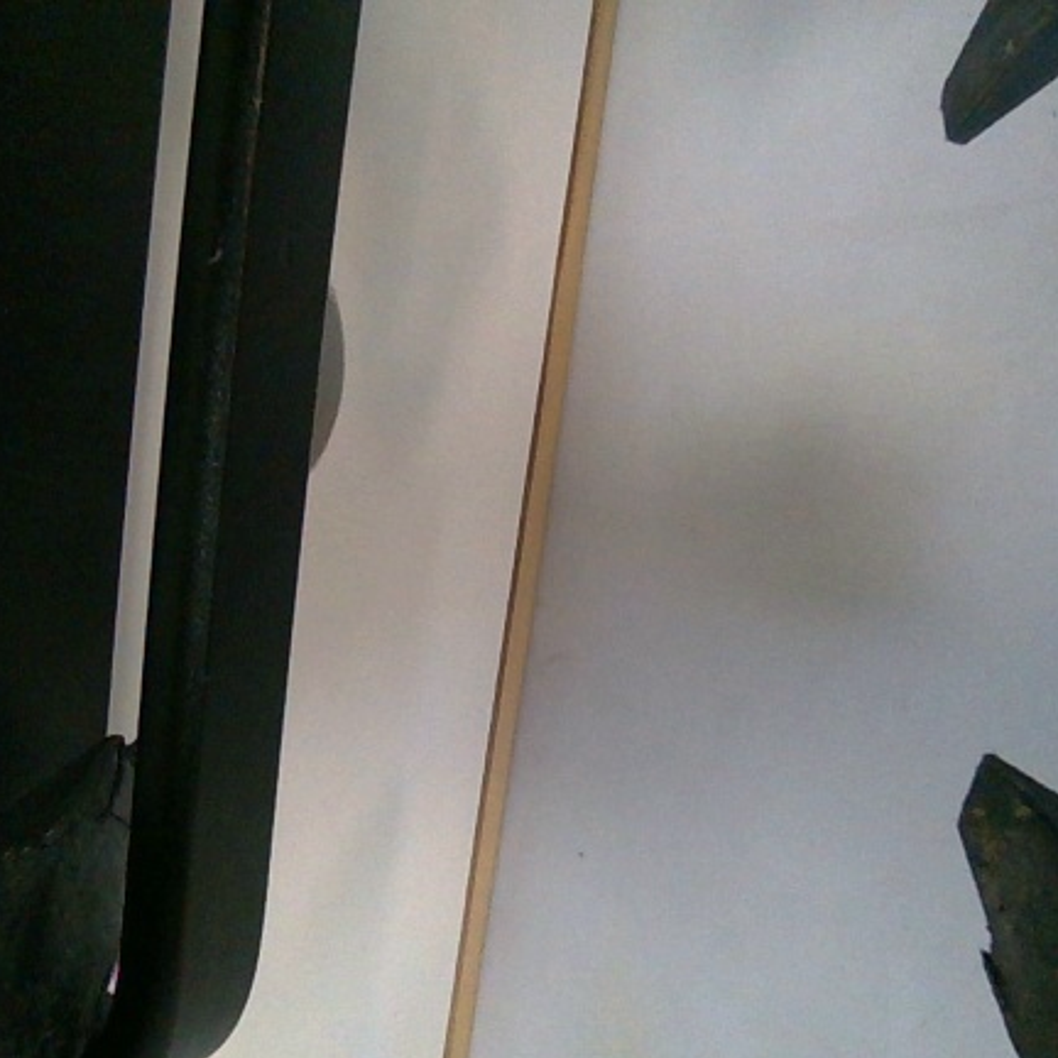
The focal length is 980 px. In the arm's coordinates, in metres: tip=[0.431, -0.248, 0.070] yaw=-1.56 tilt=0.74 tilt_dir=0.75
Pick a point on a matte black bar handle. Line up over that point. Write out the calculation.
Matte black bar handle: pixel (273, 86)
Where the gripper would land: (805, 701)
Offset right in the image ~ -0.005 m
Offset up in the image ~ 0.059 m
Image right, in the arm's axes = (cos(yaw), sin(yaw)) = (cos(-1.56), sin(-1.56)) = (0.011, -1.000)
Image up, in the arm's axes = (-sin(yaw), cos(yaw)) = (1.000, 0.011)
Move = offset right * image right + offset up * image up = -0.005 * (0.011, -1.000) + 0.059 * (1.000, 0.011) = (0.059, 0.006) m
Target = tip + move = (0.431, -0.248) + (0.059, 0.006) = (0.490, -0.242) m
Length of the move = sqrt(0.059**2 + 0.006**2) = 0.059 m
Lined up to begin with (within 0.02 m)? 0.059 >= 0.02, so no
